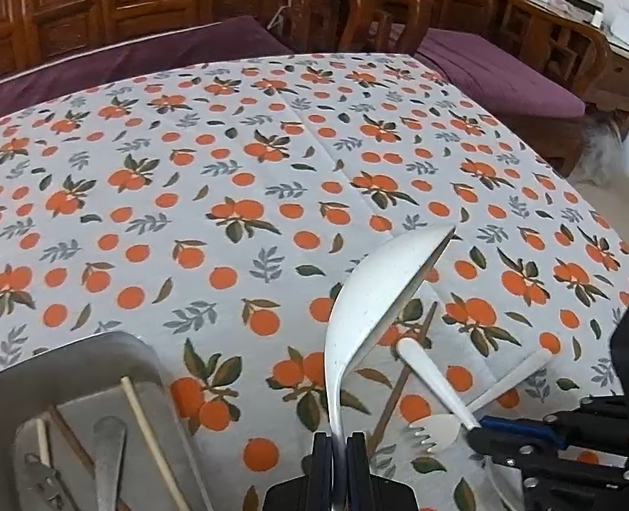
* **measured depth of the point at (x=33, y=259):** 317 millimeters
* **farther object (the point at (x=5, y=192) | the point at (x=524, y=91)):** the point at (x=524, y=91)
* **the point at (x=229, y=105) vs the point at (x=355, y=258) nearer camera:** the point at (x=355, y=258)
* **the point at (x=61, y=488) depth:** 194 millimeters
* **camera range to the point at (x=45, y=212):** 358 millimeters
* **3D dist the point at (x=5, y=192) to the point at (x=229, y=105):** 280 millimeters
